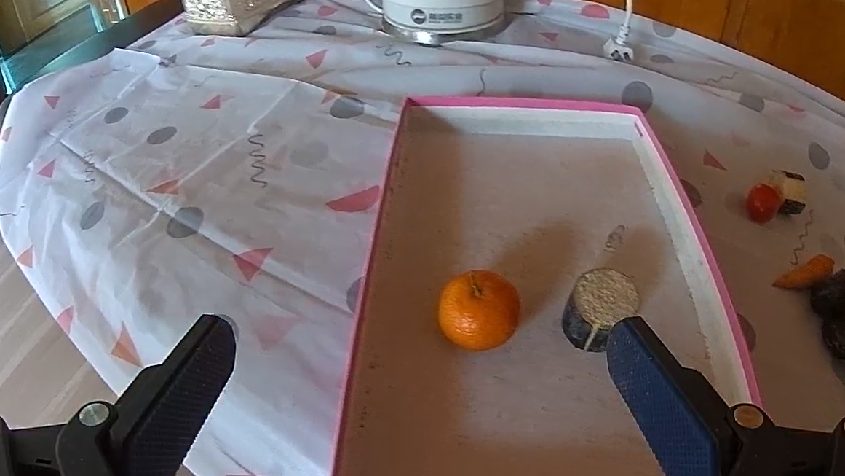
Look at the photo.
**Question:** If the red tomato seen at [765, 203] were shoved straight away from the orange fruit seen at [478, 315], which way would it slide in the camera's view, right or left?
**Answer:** right

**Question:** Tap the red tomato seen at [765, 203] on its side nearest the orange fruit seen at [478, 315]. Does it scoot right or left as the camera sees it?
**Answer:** right

